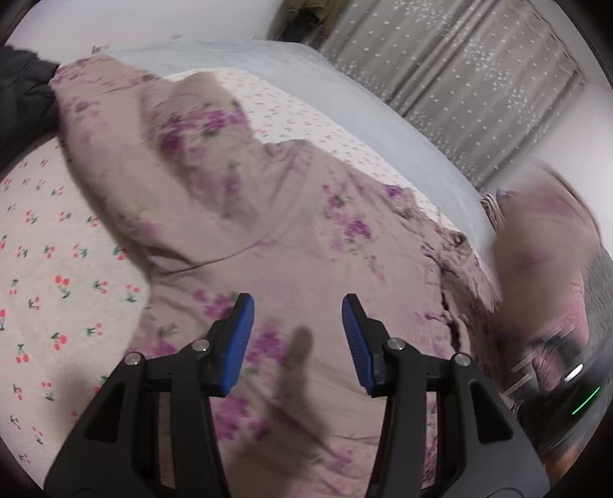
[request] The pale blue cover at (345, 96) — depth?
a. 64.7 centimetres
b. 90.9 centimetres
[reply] a. 64.7 centimetres
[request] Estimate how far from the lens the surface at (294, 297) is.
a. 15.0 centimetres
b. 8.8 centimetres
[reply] a. 15.0 centimetres
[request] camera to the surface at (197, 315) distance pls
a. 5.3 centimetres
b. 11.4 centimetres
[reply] b. 11.4 centimetres
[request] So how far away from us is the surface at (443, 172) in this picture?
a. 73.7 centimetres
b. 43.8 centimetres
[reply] a. 73.7 centimetres
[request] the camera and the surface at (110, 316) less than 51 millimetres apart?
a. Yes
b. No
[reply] b. No
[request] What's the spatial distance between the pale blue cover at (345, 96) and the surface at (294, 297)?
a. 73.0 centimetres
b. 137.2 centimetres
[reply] a. 73.0 centimetres
